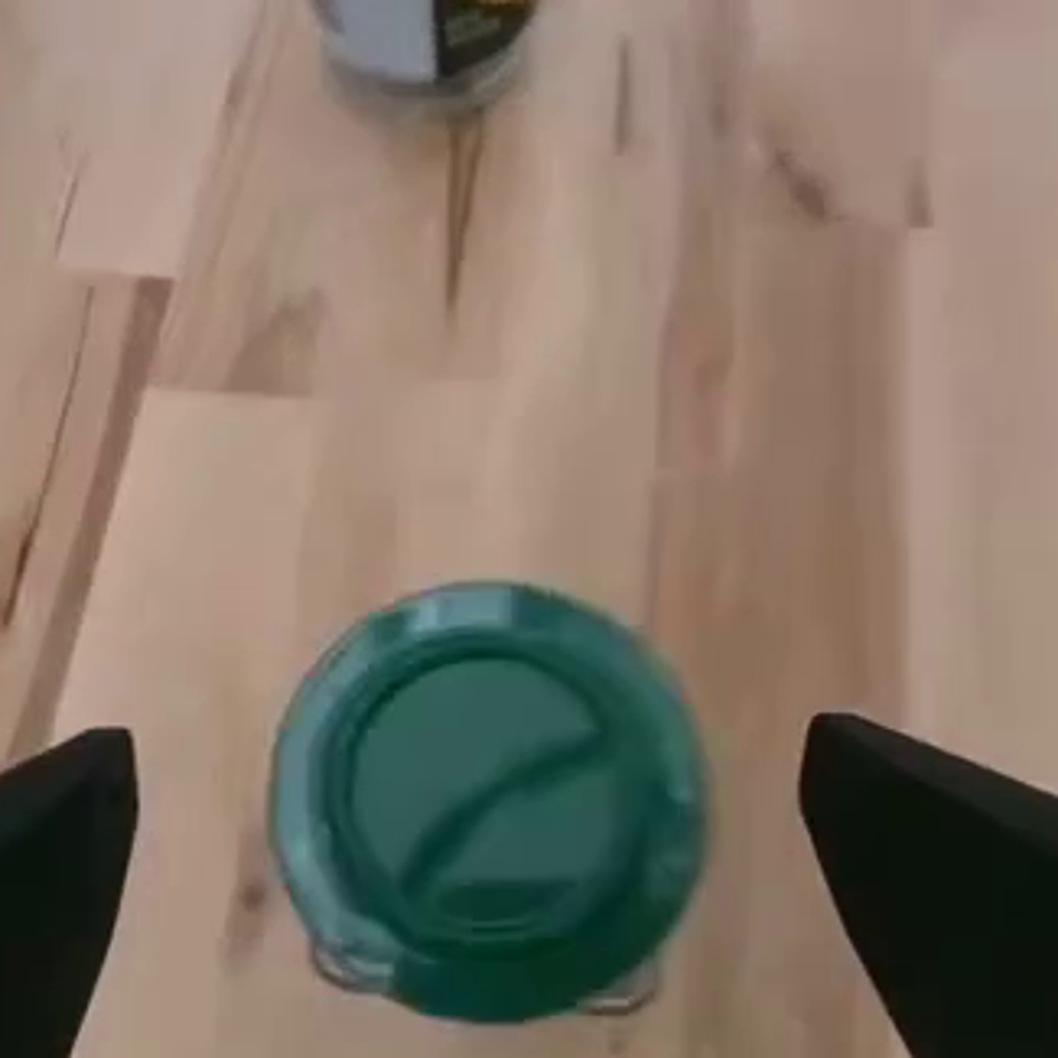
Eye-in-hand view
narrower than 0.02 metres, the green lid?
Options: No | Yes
No

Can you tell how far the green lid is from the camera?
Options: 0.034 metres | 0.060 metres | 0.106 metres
0.106 metres

